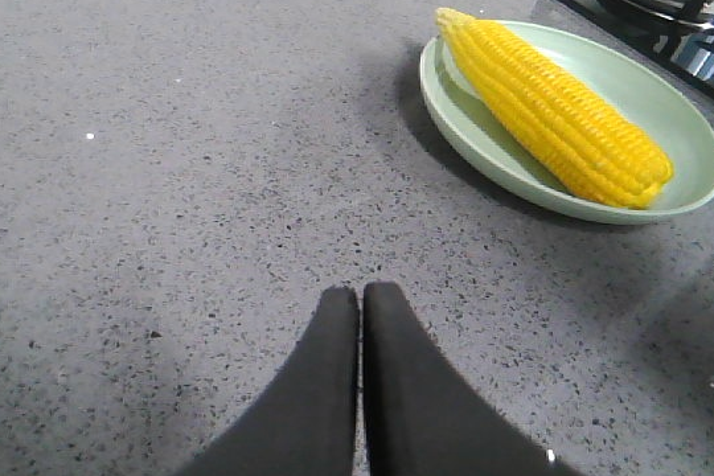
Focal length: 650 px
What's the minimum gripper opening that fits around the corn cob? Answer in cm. Just about 4.8 cm.
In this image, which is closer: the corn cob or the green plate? Closer: the corn cob
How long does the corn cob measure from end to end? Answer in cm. Around 17.3 cm, longest side.
